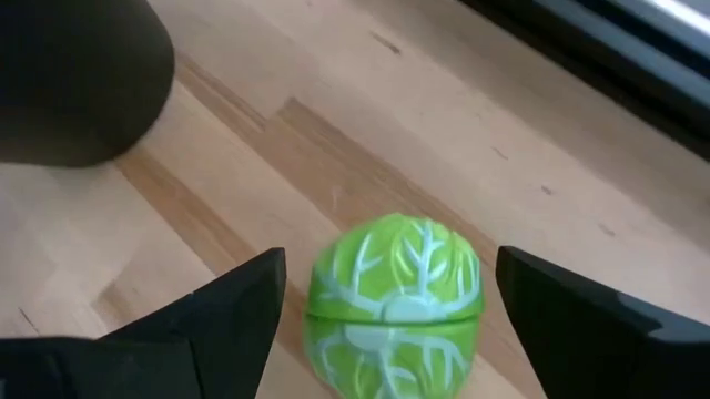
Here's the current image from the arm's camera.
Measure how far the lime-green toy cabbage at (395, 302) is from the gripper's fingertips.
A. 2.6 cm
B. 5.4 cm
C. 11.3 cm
A.
